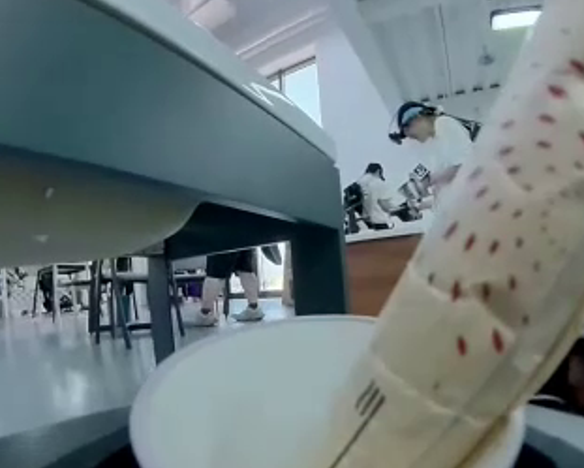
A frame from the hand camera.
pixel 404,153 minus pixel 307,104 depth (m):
-1.35
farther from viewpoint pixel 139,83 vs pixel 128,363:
pixel 128,363
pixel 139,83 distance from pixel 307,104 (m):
5.45
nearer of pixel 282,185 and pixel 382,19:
pixel 282,185
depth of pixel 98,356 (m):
1.27
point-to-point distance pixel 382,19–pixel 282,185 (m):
2.62
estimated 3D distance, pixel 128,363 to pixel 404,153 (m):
3.85
